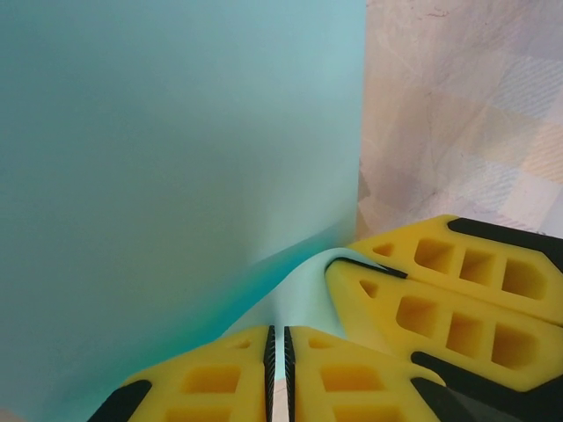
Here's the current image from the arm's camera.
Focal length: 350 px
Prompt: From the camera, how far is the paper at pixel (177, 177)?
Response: 2.6 inches

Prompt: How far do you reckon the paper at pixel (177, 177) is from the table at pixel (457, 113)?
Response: 4.7 inches

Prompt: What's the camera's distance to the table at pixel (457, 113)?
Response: 5.4 inches

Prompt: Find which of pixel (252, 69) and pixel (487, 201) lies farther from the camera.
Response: pixel (487, 201)

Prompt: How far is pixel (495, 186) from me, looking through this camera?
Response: 9.2 inches

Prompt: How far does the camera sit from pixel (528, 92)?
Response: 7.4 inches

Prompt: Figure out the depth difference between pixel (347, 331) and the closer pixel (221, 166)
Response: 1.5 inches

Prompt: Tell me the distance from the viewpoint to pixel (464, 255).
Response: 4.1 inches

